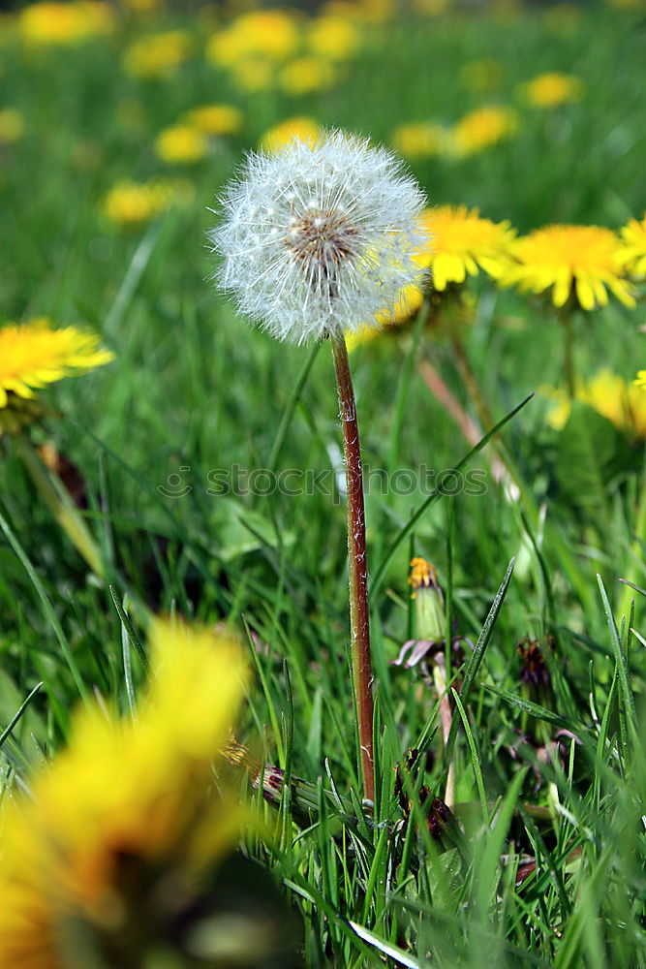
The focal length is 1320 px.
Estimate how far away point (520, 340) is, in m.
0.565
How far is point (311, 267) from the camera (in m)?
0.274
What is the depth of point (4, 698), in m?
0.345
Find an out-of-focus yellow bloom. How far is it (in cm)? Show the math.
Position in the image: (570, 265)
Edges: (511, 254), (622, 273)
Apparent size = √((622 − 511)² + (273 − 254)²) = 113 px
Physical size ≈ 3.4 cm
Depth = focal length × physical size / apparent size = 1320 × 3.4 / 113 = 39.7 cm
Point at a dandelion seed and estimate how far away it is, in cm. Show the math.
Position in the image: (319, 236)
Edges: (235, 298), (406, 174)
Apparent size = √((406 − 235)² + (298 − 174)²) = 211 px
Physical size ≈ 4.5 cm
Depth = focal length × physical size / apparent size = 1320 × 4.5 / 211 = 28.2 cm
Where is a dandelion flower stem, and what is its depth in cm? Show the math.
Position in the image: (358, 565)
Edges: (339, 336), (370, 797)
Apparent size = √((370 − 339)² + (797 − 336)²) = 462 px
Physical size ≈ 9.5 cm
Depth = focal length × physical size / apparent size = 1320 × 9.5 / 462 = 27.1 cm
